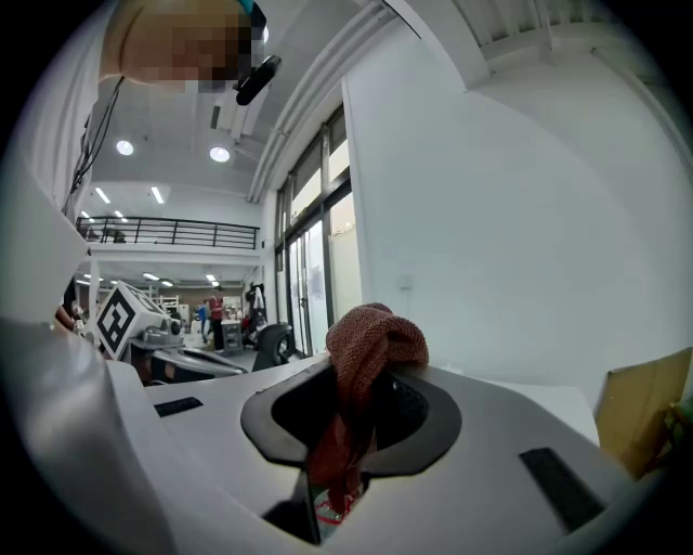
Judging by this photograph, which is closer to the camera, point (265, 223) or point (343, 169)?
point (343, 169)

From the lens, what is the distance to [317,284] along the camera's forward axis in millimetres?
2286

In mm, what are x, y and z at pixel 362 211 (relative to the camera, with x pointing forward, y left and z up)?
(1251, -85, 501)

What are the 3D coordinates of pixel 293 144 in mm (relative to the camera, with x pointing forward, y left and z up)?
(3018, 1299, 2945)

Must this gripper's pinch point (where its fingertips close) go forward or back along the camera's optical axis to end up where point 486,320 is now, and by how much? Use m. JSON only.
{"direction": "forward", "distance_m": 0.484}

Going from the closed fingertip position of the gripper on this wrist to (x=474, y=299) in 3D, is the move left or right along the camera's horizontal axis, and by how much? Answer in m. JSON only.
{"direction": "right", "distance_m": 0.572}

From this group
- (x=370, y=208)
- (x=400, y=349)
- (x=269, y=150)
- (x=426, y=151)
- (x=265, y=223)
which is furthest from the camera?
(x=265, y=223)

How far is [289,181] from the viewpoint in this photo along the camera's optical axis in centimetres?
370.0

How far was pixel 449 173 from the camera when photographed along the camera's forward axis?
28.70 inches

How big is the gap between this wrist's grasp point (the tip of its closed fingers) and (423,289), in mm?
854

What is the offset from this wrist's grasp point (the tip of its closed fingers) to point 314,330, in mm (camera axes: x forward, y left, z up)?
(2243, 545, -772)

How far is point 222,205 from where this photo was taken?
402.7 centimetres

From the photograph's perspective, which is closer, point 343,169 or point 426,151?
point 426,151

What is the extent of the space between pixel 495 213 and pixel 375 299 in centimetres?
86.2

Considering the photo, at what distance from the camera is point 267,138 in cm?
309.0

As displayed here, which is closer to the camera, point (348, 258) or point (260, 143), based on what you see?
point (348, 258)

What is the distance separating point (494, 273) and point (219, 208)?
19.810 feet

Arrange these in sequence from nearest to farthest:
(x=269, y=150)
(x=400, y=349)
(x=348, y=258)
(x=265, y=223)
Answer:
(x=400, y=349)
(x=348, y=258)
(x=269, y=150)
(x=265, y=223)

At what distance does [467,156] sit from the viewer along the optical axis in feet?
2.11

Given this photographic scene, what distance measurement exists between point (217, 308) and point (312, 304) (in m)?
2.42

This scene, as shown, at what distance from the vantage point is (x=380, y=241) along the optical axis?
3.629 ft

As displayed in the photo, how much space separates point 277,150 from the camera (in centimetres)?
319.7

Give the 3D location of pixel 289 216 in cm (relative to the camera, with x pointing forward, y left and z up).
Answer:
(338.3, 136.7, 130.0)

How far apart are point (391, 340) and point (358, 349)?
2.1 cm

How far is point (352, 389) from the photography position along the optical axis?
0.258 feet

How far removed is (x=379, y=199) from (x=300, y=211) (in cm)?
223.3

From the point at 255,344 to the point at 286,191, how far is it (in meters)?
3.75
